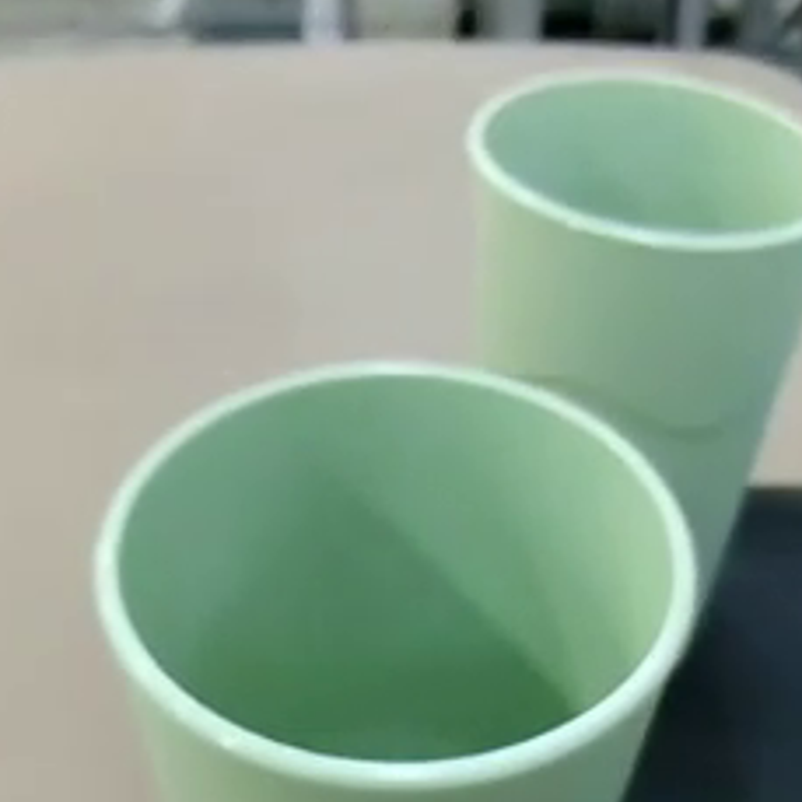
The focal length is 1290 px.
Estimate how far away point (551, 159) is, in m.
0.310
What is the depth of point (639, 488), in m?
0.197
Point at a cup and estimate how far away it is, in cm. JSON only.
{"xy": [674, 299], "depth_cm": 25.9}
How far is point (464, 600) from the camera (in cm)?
24.5
